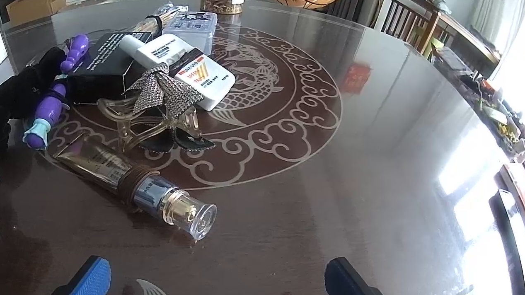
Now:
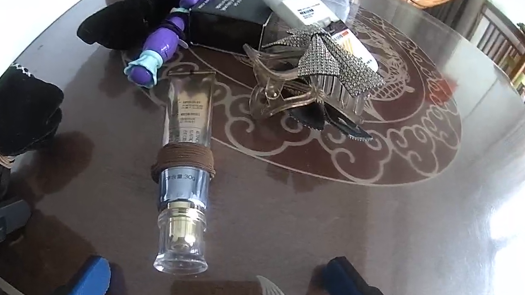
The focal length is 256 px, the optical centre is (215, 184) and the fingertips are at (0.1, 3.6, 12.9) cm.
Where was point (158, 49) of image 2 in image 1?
[44, 116]
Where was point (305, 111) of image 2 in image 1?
[156, 140]
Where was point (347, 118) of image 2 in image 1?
[190, 135]
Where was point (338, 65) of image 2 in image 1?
[163, 95]
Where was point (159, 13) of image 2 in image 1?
[47, 82]
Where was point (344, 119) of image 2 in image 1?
[190, 136]
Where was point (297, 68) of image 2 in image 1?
[134, 107]
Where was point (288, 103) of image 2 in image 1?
[141, 137]
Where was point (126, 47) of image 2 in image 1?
[25, 116]
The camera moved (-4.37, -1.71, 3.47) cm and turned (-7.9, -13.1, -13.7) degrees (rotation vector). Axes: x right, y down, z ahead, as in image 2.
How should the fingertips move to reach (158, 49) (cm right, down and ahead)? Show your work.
Match in image 1: (44, 116)
Lens distortion: too large to triangulate
Depth by eye ≈ 15.3 cm
Right of the camera ≈ -3.9 cm
Down from the camera ≈ -9.1 cm
Offset = (right, down, depth) − fingertips = (-3.9, -9.1, 15.3) − (0.1, 3.6, 12.9) = (-4.0, -12.7, 2.4) cm
Between the fingers? no
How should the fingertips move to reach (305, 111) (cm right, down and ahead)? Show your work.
Match in image 1: (156, 140)
Lens distortion: too large to triangulate
Depth by eye ≈ 14.0 cm
Right of the camera ≈ 5.3 cm
Down from the camera ≈ -4.3 cm
Offset = (right, down, depth) − fingertips = (5.3, -4.3, 14.0) − (0.1, 3.6, 12.9) = (5.2, -7.9, 1.1) cm
Between the fingers? no
